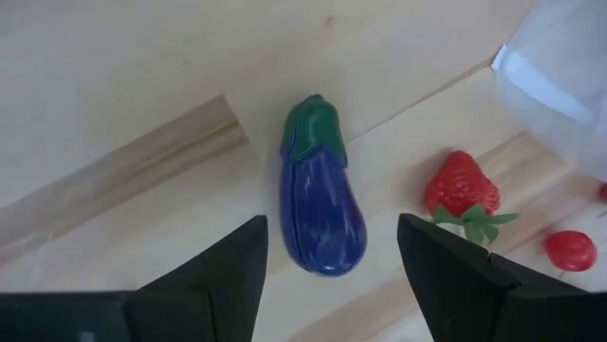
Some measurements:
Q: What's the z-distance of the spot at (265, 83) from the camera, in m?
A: Maybe 0.122 m.
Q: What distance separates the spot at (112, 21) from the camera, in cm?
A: 10.2 cm, roughly.
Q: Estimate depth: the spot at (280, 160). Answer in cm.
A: 13.4 cm.
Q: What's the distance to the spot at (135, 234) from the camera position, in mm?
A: That's 128 mm.
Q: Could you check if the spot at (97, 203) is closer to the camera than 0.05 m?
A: Nope.
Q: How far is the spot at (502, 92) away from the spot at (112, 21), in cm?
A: About 17.1 cm.
